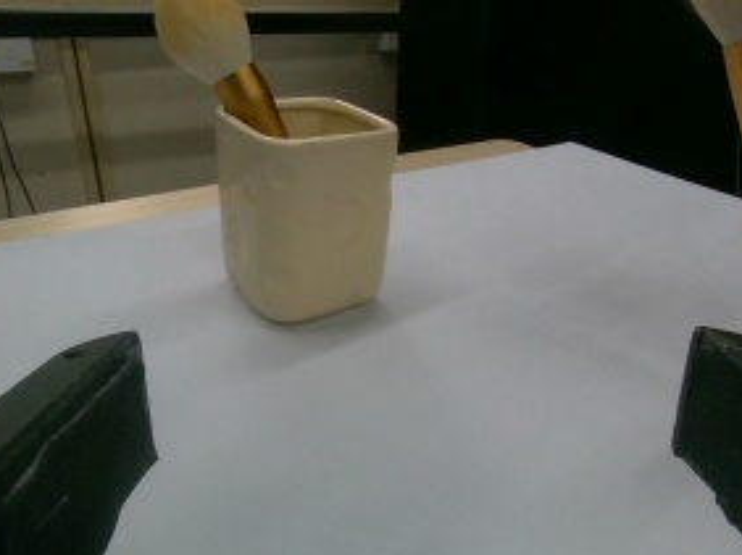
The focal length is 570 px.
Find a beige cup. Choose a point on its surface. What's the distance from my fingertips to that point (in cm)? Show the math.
Where the fingertips would meet: at (404, 353), depth ≈ 11.4 cm
Beige cup: at (306, 180), depth ≈ 28.0 cm
Ahead = object depth - fingertip depth = 28.0 - 11.4 = 16.6 cm
Right of the fingertips ≈ -3.4 cm
Down from the fingertips ≈ -7.4 cm
Total distance = √(ahead² + right² + down²) = √(16.6² + (-3.4)² + (-7.4)²) = 18.5 cm
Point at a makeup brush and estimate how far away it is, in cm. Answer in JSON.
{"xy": [190, 46], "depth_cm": 27.9}
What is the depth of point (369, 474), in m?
0.24
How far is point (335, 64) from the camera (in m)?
1.69
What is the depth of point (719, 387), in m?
0.08
